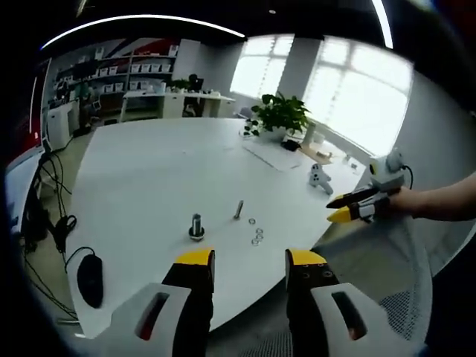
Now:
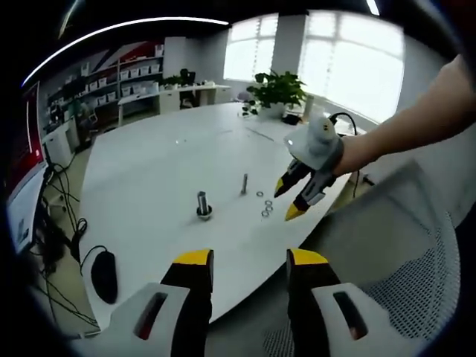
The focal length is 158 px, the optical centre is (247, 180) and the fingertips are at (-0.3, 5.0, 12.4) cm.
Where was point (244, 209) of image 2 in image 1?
[235, 234]
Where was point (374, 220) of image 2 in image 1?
[360, 260]
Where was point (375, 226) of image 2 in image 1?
[360, 266]
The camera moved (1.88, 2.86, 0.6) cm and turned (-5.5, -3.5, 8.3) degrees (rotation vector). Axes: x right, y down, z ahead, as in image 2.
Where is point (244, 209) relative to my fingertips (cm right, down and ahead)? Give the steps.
In image 1: (235, 234)
Lens distortion: small
Corrected for the turn = (235, 234) rotated by (5.5, 3.5, -8.3) degrees = (251, 218)
Shift in y = 218 − 209 = 9 px, too small to triangulate
Estimated depth ≈ 37.2 cm
Right of the camera = (x − centre x) × depth ÷ focal length = (244 − 247) × 37.2 ÷ 158 = -0.7 cm
Down from the camera = (y − centre y) × depth ÷ focal length = (209 − 180) × 37.2 ÷ 158 = 6.8 cm
From the fingertips = (right, down, depth) − fingertips = (-0.7, 6.8, 37.2) − (-0.3, 5.0, 12.4) = (-0.4, 1.8, 24.8) cm
Between the fingers? no
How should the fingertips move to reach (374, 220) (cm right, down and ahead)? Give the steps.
In image 1: (360, 260)
Lens distortion: too large to triangulate
Estimated depth ≈ 22.2 cm
Right of the camera ≈ 24.3 cm
Down from the camera ≈ 7.6 cm
From the fingertips = (right, down, depth) − fingertips = (24.3, 7.6, 22.2) − (-0.3, 5.0, 12.4) = (24.6, 2.6, 9.8) cm
Between the fingers? no
